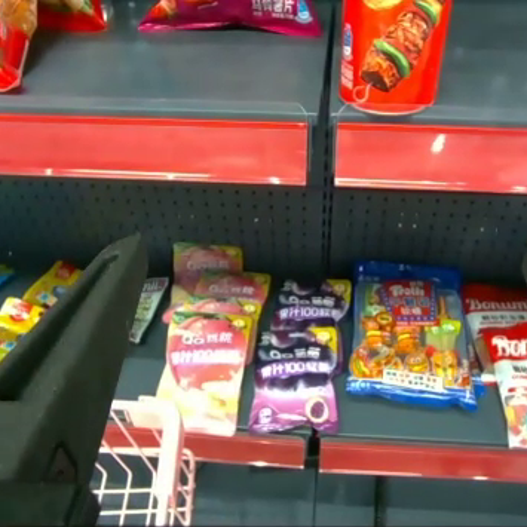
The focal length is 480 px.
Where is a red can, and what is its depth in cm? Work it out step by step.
Pixel: (394, 28)
Endpoints: (343, 57), (441, 57)
Apparent size = 441 - 343 = 98 px
True size ~ 6.0 cm
Distance from the camera = focal length * true size / apparent size = 480 * 6.0 / 98 = 29.4 cm
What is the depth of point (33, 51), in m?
0.40
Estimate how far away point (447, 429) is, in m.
0.59
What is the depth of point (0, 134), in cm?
31.9
